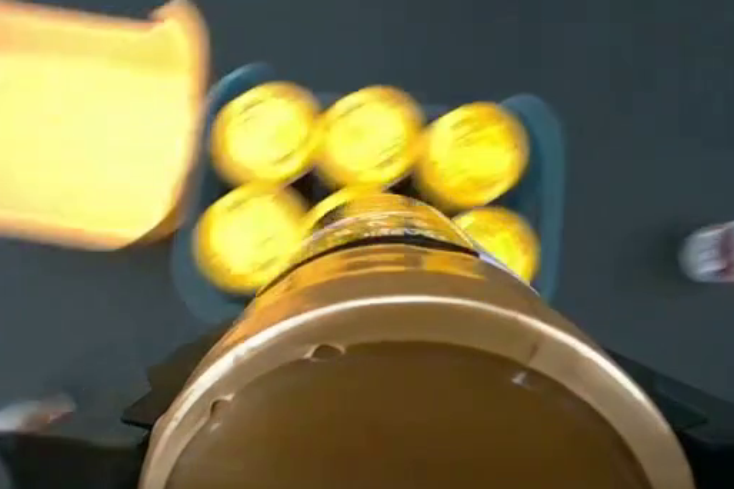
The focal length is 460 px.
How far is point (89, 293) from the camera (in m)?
0.336
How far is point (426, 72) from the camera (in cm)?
35.1
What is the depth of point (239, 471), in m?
0.061
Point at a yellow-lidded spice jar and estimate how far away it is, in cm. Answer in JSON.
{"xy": [496, 228], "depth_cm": 23.2}
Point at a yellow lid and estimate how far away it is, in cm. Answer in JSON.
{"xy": [264, 129], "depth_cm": 23.6}
